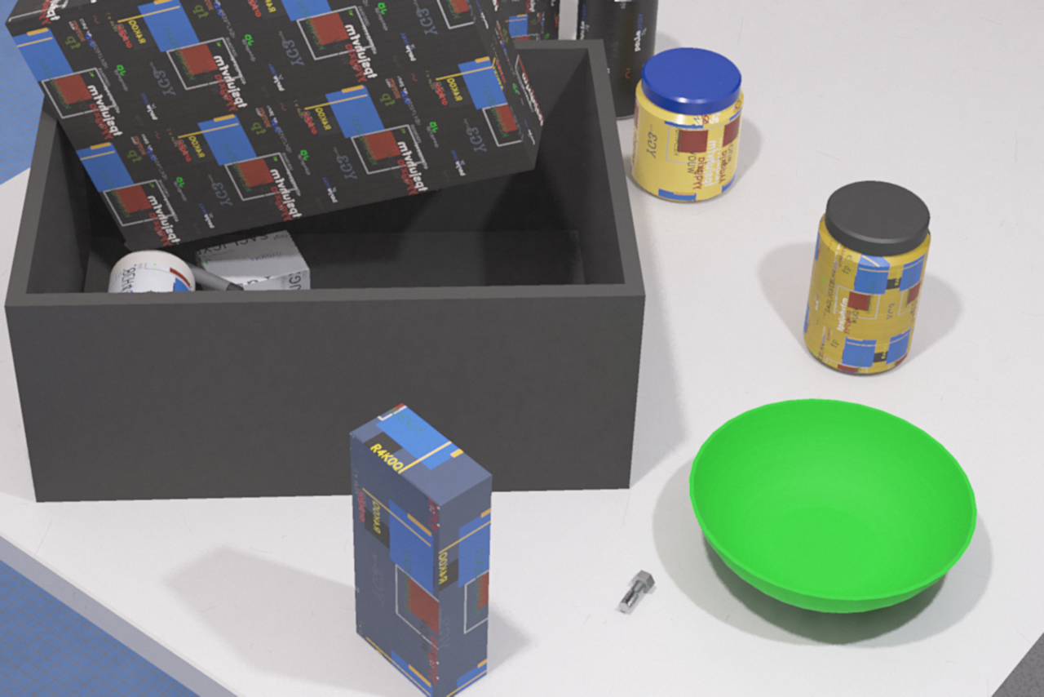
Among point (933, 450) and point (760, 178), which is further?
point (760, 178)

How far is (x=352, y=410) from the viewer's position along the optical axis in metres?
1.41

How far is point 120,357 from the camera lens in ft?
4.49

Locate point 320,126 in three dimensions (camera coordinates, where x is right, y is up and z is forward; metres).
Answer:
(-0.136, 0.150, 1.459)

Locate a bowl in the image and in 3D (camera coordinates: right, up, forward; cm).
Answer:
(832, 503), at (21.0, -10.5, 146.0)

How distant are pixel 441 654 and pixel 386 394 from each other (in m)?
0.19

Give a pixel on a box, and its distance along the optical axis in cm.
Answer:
[258,263], 160.1 cm

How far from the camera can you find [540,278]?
1640 millimetres

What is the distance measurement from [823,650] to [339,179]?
1.502 feet

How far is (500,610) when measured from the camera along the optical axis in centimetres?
138.4

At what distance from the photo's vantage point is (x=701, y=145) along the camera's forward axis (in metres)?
1.68

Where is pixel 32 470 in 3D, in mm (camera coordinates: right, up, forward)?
(-324, -81, 1427)

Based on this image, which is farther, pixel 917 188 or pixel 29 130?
pixel 29 130

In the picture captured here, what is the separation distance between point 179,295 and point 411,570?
0.770 feet

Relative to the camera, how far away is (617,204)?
1.44 m

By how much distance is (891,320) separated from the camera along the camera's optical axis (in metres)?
1.53

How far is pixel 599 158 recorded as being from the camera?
1517 mm

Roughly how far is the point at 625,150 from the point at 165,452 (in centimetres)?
53.1

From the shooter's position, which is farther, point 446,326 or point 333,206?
point 333,206
